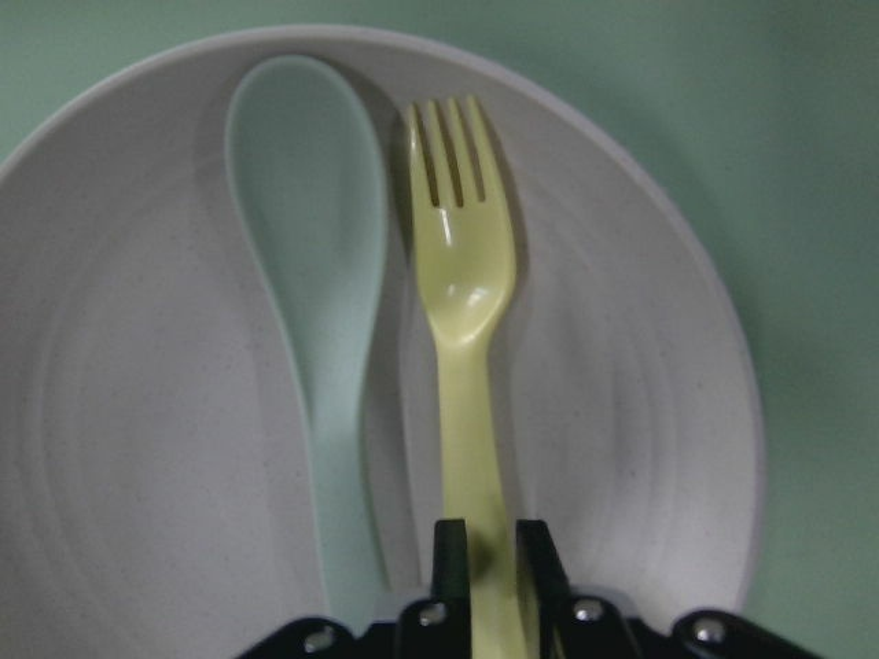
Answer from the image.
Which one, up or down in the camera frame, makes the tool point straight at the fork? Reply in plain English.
Aiming the end effector at the fork requires, in the camera image, a move up.
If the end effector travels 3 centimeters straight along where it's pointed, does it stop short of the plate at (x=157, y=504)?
No
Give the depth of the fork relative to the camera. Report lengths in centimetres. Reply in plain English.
The camera is separated from the fork by 15.5 centimeters.
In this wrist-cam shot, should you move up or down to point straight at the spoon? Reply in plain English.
To face the spoon head-on, the arm should shift in its camera frame up.
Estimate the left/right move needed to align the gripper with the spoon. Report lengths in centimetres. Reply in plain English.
To be in line with the spoon, the fingertips should slide 4.5 centimeters left.
